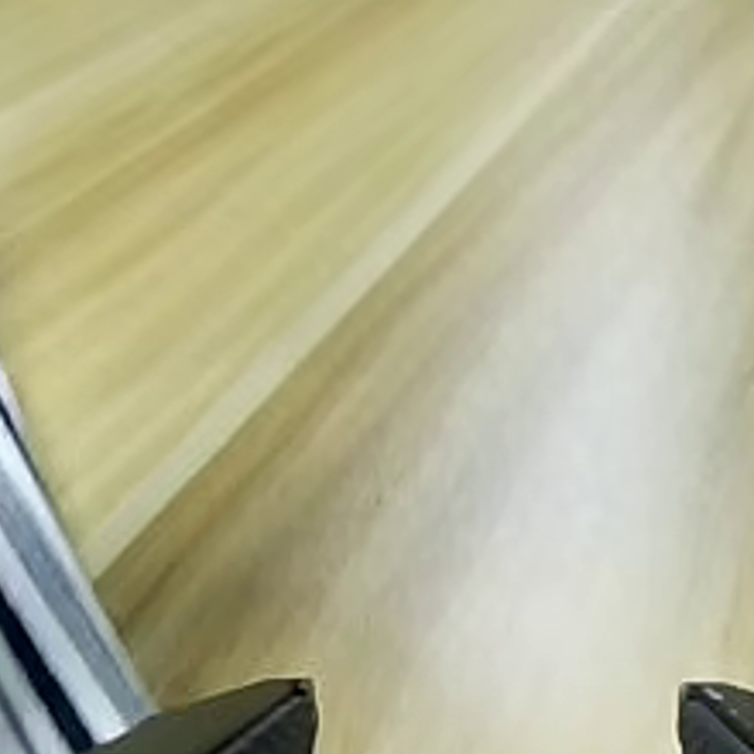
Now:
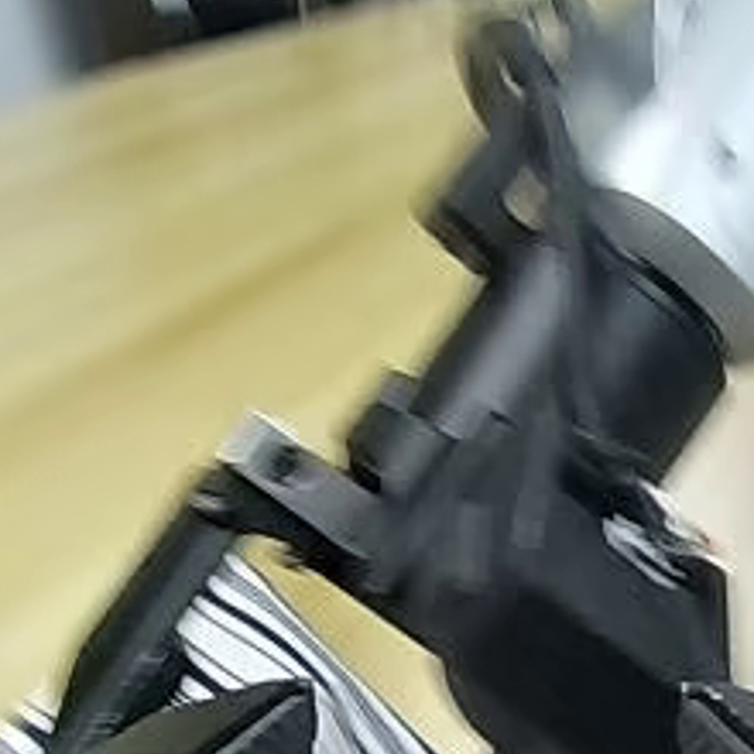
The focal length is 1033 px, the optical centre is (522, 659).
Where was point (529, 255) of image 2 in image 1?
out of view
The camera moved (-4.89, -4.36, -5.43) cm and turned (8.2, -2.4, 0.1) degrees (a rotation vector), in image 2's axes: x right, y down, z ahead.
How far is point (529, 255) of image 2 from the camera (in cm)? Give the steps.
Match in image 1: out of view, so can't triangulate
Estimated depth ≈ 19.9 cm
